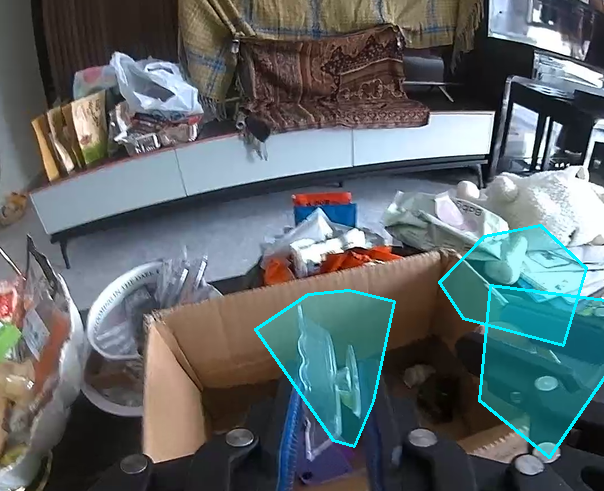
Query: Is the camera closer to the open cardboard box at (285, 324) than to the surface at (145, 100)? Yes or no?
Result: yes
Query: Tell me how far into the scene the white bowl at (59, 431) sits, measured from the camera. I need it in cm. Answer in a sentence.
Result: The camera is separated from the white bowl at (59, 431) by 21.6 centimetres.
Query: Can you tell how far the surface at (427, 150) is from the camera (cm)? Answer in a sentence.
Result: Seen from the camera, the surface at (427, 150) lies at a depth of 134.9 centimetres.
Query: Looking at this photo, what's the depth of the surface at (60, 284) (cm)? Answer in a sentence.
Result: The depth of the surface at (60, 284) is 30.2 centimetres.
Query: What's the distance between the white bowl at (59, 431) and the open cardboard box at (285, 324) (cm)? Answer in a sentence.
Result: The distance from the white bowl at (59, 431) to the open cardboard box at (285, 324) is 22.7 centimetres.
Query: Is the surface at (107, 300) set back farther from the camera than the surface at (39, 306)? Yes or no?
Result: yes
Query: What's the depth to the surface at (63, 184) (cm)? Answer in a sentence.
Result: The surface at (63, 184) sits 111.4 centimetres from the camera.
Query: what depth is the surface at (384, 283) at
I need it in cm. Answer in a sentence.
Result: In this image, the depth of the surface at (384, 283) is roughly 24.7 centimetres.
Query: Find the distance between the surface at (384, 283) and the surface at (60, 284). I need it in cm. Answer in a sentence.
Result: The real-world distance between the surface at (384, 283) and the surface at (60, 284) is approximately 32.0 centimetres.
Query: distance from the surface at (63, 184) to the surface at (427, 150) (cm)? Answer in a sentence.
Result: As the crow flies, the surface at (63, 184) to the surface at (427, 150) is 146.1 centimetres.
